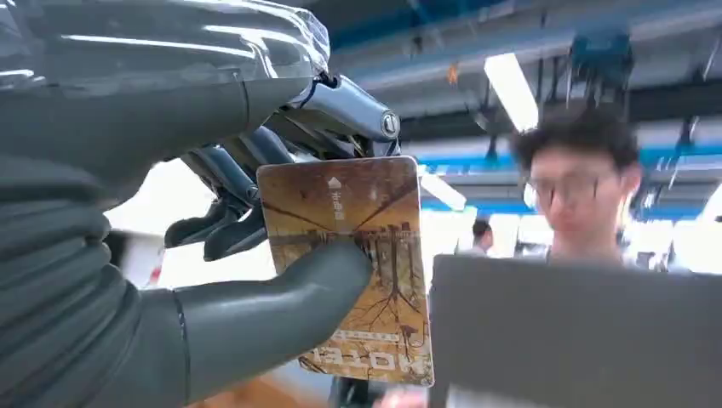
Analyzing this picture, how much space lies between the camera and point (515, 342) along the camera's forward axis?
0.204 meters

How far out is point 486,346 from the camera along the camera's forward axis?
211 millimetres

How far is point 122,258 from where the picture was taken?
1006 millimetres

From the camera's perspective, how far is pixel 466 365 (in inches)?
8.40
